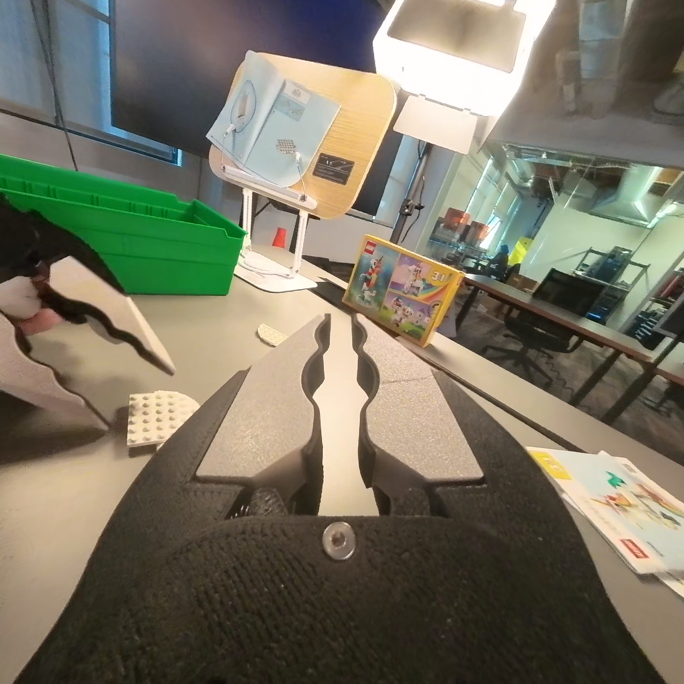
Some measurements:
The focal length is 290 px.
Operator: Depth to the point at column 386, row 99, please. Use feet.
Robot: roughly 1.5 ft
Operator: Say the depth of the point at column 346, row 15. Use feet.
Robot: roughly 4.6 ft
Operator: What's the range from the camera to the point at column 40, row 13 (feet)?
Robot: roughly 5.5 ft
